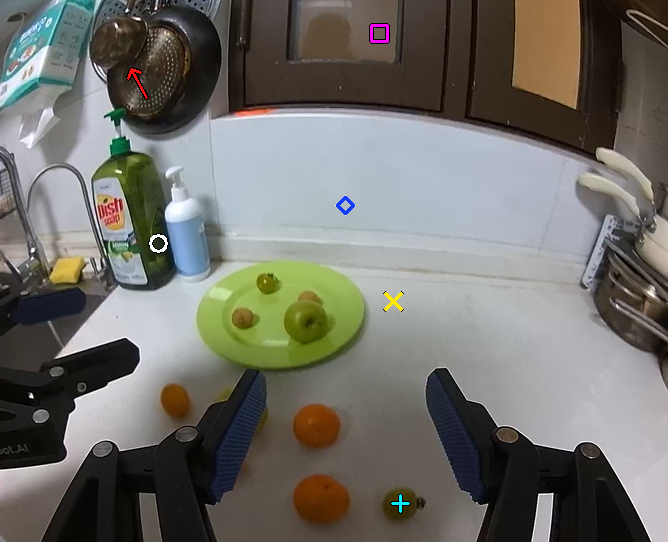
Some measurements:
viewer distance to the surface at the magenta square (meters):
0.408
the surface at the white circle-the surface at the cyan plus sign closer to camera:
surface at the cyan plus sign
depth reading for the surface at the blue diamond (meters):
0.490
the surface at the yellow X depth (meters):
0.447
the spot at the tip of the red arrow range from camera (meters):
0.332
